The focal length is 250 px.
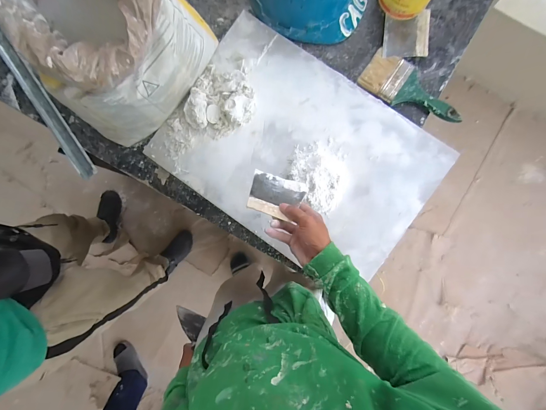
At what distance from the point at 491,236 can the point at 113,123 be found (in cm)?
170.9

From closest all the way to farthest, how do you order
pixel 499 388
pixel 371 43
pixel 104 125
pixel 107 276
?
1. pixel 104 125
2. pixel 371 43
3. pixel 107 276
4. pixel 499 388

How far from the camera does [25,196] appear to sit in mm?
1324

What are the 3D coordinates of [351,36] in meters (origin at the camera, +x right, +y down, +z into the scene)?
(0.183, -0.392, 0.581)

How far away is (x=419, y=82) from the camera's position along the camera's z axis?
1.816 feet

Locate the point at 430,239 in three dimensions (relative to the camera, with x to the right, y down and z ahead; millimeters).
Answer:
(828, 184, 1279)

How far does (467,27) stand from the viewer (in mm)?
567

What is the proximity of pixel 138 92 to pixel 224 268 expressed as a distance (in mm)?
1057

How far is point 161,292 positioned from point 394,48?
58.92 inches

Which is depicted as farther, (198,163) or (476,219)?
(476,219)

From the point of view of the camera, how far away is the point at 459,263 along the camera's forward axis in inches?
50.18

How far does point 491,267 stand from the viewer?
1288 mm

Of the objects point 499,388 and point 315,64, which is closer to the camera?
point 315,64

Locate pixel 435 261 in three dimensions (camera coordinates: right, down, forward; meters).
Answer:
(0.857, 0.299, 1.284)

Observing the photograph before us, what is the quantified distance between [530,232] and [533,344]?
591 mm

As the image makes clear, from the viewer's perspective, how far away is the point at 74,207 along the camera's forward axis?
1.415m

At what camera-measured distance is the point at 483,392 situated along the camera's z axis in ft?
4.073

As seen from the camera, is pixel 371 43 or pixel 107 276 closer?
pixel 371 43

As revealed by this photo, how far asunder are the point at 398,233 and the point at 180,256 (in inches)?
46.14

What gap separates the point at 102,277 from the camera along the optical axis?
69.8 cm

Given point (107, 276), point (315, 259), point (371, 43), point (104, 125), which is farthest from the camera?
point (107, 276)

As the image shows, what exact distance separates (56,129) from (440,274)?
1664mm

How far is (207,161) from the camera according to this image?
1.906ft
